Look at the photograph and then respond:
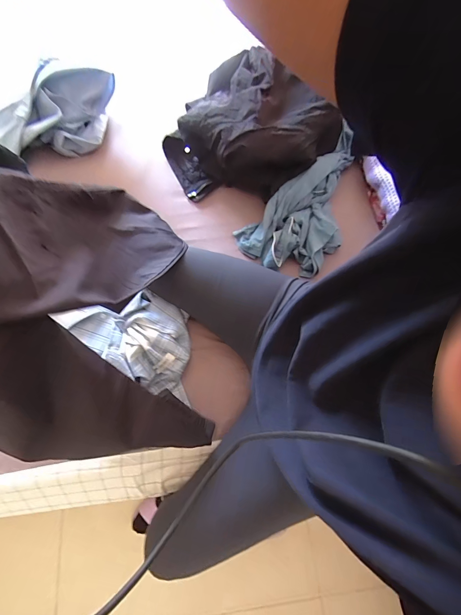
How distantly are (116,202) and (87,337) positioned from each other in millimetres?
306

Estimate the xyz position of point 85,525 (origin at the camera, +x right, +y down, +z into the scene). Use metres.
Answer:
(-0.562, 0.844, 1.096)

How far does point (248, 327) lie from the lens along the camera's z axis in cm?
61.2

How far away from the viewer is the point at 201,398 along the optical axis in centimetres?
63.9

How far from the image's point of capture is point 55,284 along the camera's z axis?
14.34 inches

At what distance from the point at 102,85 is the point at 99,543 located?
1570 mm

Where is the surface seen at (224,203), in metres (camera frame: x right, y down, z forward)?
(-0.015, -0.286, 0.780)

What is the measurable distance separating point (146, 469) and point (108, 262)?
432mm

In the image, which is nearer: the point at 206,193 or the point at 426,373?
the point at 426,373

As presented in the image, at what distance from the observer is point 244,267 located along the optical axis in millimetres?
635

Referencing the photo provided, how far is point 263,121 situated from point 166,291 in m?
0.49

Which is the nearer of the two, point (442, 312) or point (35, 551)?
point (442, 312)

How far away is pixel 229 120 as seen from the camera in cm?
67.4

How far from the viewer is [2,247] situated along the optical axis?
0.30 metres

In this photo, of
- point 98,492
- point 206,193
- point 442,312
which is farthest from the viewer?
point 206,193

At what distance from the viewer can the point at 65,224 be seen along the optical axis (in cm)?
43.7

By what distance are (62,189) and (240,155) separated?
41.1cm

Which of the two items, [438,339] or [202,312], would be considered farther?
[202,312]

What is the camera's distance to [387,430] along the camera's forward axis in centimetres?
20.3

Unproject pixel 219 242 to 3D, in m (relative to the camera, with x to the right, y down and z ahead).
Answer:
(-0.028, -0.175, 0.761)

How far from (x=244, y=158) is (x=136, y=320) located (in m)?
0.45

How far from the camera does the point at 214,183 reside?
822mm

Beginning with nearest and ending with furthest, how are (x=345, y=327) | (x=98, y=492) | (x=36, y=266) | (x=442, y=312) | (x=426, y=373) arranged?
(x=442, y=312), (x=426, y=373), (x=345, y=327), (x=36, y=266), (x=98, y=492)
